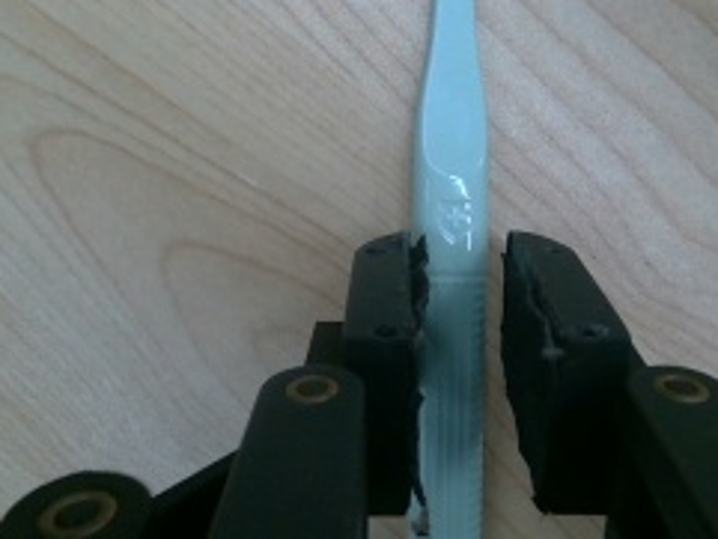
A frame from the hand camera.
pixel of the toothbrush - 451,195
